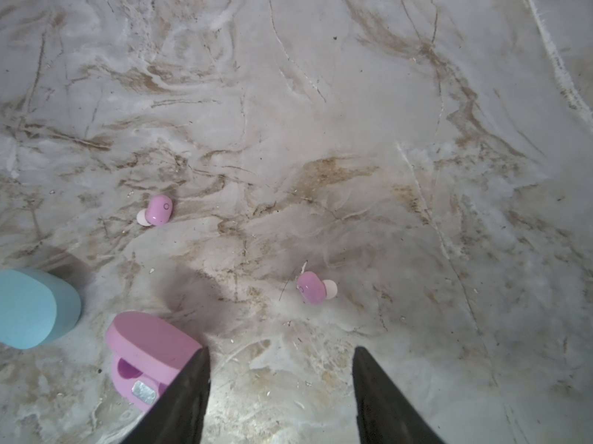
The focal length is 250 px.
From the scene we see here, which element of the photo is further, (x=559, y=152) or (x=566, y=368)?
(x=559, y=152)

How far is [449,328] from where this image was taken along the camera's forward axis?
177 millimetres

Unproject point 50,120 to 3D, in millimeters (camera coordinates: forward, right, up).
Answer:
(194, -205, 79)

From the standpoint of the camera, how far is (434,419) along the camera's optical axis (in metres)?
0.17

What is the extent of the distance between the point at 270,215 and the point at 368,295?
0.287 ft

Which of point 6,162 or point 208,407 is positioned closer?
point 208,407

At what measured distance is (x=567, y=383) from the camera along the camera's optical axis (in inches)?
6.80

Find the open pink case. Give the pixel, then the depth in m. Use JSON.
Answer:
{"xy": [146, 342], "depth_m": 0.131}

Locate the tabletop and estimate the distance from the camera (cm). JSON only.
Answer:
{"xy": [432, 154], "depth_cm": 19.4}

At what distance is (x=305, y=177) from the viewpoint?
0.19 meters

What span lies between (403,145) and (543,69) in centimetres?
12.4

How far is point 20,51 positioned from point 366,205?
32.1 cm

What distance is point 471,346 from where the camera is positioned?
0.17m

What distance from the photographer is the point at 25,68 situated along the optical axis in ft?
0.66

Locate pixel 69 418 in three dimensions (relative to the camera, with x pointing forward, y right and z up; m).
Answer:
(0.164, -0.157, -0.128)

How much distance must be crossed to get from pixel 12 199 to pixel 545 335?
1.315 ft

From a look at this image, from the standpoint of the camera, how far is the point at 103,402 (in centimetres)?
16.6

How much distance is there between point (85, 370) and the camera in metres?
0.17
